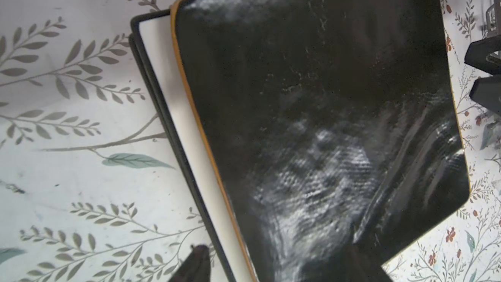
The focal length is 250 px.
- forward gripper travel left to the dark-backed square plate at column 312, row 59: 0.10 m.
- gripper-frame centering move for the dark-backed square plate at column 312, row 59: 0.02 m right, 0.04 m up.
